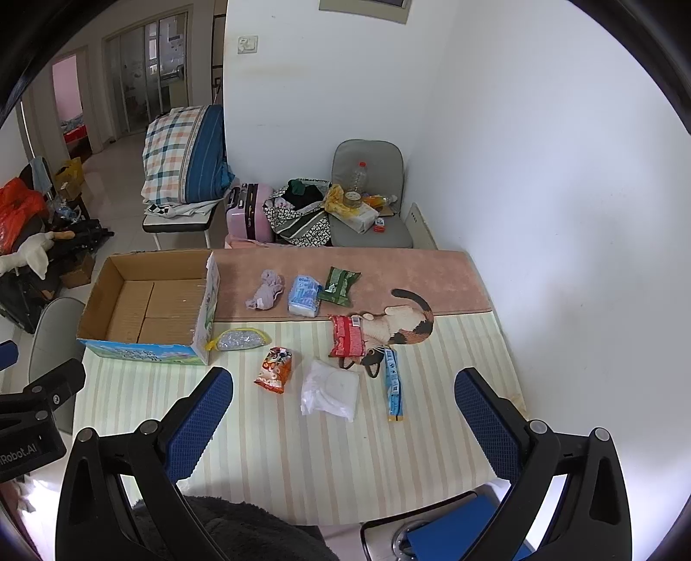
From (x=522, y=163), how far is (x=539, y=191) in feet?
0.34

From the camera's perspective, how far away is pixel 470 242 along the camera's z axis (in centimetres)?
84.7

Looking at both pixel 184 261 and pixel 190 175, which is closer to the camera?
pixel 184 261

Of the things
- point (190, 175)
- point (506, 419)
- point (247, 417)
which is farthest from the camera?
point (190, 175)

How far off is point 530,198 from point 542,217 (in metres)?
0.07

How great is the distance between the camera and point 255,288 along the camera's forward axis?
25.43 inches

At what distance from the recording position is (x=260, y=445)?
0.44 metres

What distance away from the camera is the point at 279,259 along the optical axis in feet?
2.33

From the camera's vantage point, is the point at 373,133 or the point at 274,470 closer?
the point at 274,470

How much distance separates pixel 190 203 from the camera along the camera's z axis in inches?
44.89

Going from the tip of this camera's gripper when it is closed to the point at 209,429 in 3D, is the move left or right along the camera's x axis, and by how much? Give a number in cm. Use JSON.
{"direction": "left", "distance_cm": 5.3}

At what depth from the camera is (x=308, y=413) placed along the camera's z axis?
0.47 metres

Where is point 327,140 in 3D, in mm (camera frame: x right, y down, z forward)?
(-76, -763, 1172)

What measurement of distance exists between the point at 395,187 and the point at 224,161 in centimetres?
91.8

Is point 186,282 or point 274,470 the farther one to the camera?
point 186,282

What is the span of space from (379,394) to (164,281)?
2.019ft

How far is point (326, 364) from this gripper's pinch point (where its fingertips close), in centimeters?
41.0

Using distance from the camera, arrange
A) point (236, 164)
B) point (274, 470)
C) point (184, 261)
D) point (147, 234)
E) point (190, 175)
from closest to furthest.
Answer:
point (274, 470) → point (184, 261) → point (190, 175) → point (236, 164) → point (147, 234)

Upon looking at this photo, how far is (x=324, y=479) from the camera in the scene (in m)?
0.42

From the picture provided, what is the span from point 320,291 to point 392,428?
0.36m

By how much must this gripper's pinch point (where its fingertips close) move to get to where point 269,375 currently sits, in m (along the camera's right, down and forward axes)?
(-0.146, 0.125, 0.363)

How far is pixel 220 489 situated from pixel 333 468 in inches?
9.11

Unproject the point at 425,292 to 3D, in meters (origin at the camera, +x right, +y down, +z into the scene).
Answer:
(0.232, 0.000, 0.724)

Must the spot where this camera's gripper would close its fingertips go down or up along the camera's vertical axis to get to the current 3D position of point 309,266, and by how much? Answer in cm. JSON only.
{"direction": "up", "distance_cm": 10.9}

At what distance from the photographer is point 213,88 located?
255.2 cm

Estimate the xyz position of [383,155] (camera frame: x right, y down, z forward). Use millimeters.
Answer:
(209, -704, 1222)

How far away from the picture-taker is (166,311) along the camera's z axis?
1.832 ft
